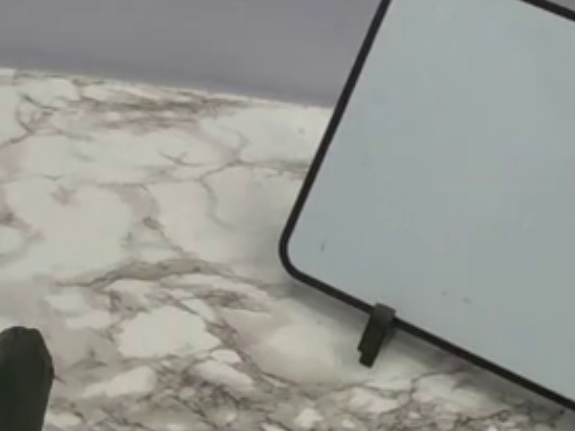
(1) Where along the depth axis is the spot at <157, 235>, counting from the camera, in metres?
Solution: approx. 0.600 m
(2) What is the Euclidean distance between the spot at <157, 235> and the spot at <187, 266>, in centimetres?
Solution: approx. 3.3 cm
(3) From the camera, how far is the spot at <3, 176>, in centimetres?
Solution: approx. 61.5 cm
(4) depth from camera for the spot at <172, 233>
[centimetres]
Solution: approx. 60.3 cm
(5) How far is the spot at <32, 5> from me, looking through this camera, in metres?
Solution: approx. 0.690 m
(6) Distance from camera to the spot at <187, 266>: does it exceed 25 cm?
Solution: yes
